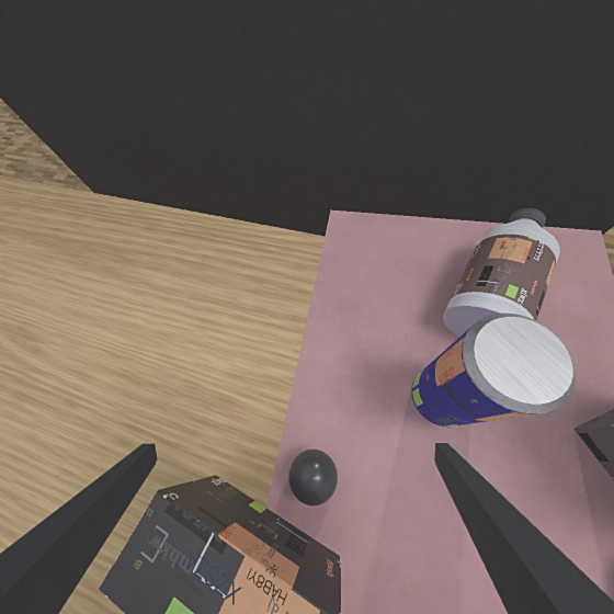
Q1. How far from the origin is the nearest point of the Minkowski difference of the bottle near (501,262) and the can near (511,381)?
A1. 36 mm

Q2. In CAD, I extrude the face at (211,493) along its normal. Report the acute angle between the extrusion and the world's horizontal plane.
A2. 0 deg

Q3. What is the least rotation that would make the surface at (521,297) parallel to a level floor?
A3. 16 deg

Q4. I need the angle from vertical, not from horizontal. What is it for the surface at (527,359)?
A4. 90 deg

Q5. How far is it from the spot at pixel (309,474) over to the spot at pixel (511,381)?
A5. 153 mm

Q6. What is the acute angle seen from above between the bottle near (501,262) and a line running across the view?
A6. 58 deg

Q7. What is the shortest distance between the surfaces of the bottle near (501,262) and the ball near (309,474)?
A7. 162 mm

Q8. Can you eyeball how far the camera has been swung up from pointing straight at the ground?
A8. 26 deg

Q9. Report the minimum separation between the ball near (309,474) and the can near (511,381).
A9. 87 mm

